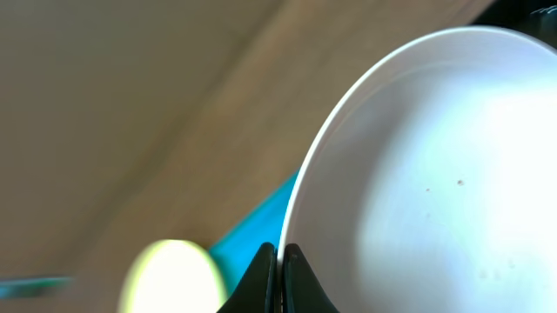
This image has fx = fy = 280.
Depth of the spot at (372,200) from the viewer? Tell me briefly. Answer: In this image, the depth of the spot at (372,200) is roughly 4.5 inches.
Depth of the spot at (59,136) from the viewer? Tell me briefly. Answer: In this image, the depth of the spot at (59,136) is roughly 17.6 inches.
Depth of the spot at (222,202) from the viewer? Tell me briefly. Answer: In this image, the depth of the spot at (222,202) is roughly 15.7 inches.
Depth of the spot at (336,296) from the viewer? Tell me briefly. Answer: In this image, the depth of the spot at (336,296) is roughly 4.3 inches.
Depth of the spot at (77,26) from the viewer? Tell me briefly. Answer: In this image, the depth of the spot at (77,26) is roughly 14.1 inches.
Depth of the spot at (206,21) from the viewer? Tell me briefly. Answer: In this image, the depth of the spot at (206,21) is roughly 16.7 inches.
